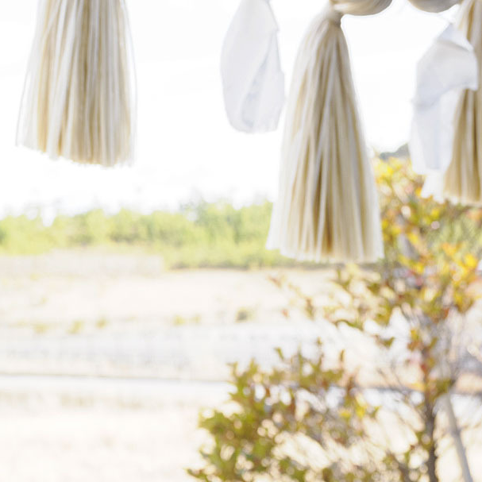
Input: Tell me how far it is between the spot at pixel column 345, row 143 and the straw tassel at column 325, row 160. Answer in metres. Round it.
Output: Looks like 0.04 m.
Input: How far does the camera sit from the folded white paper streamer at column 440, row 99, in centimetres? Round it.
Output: 177 cm, roughly.
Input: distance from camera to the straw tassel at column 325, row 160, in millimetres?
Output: About 1685 mm.
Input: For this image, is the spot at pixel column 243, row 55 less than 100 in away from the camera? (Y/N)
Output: Y.
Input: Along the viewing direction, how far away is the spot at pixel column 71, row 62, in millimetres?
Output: Roughly 1587 mm.
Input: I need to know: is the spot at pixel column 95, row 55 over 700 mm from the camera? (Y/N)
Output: Y.
